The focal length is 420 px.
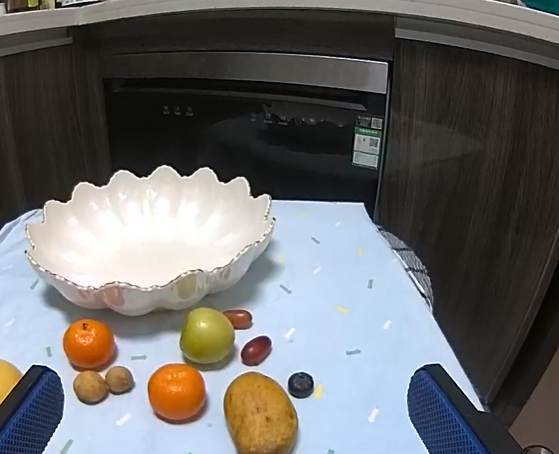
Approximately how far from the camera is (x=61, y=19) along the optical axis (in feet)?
2.226

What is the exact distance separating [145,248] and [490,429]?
483 millimetres

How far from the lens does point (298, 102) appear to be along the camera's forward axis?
0.670 m

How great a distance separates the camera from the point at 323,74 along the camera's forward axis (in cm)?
63.3

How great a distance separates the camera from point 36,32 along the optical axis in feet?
2.142

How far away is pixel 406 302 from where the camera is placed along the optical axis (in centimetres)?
42.3

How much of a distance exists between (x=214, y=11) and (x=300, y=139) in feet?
0.892

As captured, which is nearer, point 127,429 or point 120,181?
point 127,429

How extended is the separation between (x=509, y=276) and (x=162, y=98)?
719 millimetres

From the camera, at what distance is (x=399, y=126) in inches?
24.54

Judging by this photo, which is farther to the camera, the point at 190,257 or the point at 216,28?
the point at 216,28

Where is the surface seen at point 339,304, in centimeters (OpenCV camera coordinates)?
(6.3, 7.9, 42.4)

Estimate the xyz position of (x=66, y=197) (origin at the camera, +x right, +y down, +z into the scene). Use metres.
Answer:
(-0.469, -0.069, 0.841)

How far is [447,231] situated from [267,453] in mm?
525

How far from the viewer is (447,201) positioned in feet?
2.097

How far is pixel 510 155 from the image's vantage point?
0.566m

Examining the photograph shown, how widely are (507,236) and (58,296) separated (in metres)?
0.657

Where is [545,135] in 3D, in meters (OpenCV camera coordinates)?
(0.404, -0.140, 0.530)

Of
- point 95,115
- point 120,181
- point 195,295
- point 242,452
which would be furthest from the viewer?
point 95,115

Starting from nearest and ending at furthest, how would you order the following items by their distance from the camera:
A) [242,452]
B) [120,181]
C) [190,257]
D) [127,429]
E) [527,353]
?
[242,452]
[127,429]
[190,257]
[120,181]
[527,353]

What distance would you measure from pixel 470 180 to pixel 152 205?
1.577 feet

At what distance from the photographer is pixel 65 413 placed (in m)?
0.277

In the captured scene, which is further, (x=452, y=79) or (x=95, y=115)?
(x=95, y=115)
